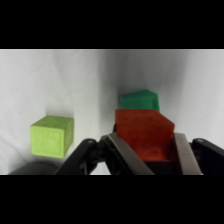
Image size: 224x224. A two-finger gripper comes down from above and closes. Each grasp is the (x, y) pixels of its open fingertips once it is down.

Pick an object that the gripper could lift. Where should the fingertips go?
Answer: [[36, 117], [73, 149]]

